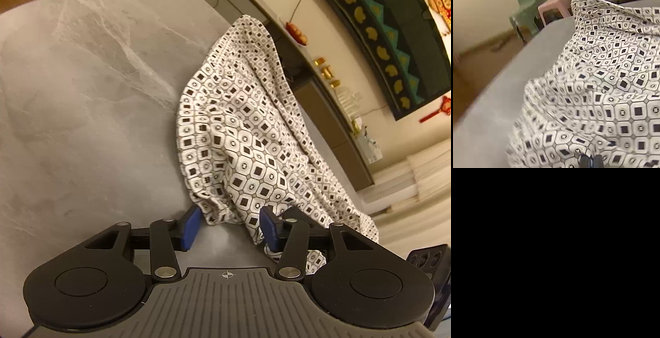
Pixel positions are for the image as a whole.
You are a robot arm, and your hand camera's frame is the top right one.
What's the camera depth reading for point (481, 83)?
Relative to the camera, point (481, 83) sits at a depth of 8.1 ft.
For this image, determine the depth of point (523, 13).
From where the picture was taken, point (523, 13) is about 7.9 ft away.
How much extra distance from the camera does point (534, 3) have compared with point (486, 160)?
Compared with point (486, 160), point (534, 3) is farther from the lens by 7.0 ft.
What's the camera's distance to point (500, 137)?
From where the picture was taken, point (500, 137) is about 1.0 ft away.
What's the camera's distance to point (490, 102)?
Point (490, 102) sits 1.4 ft from the camera.
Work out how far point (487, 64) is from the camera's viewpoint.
The range from the camera to point (487, 64) is 9.5 ft.
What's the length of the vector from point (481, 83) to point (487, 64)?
The direct distance between point (481, 83) and point (487, 64) works out to 1.6 ft.
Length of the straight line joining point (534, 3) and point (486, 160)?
Point (534, 3) and point (486, 160) sit about 7.7 ft from each other.
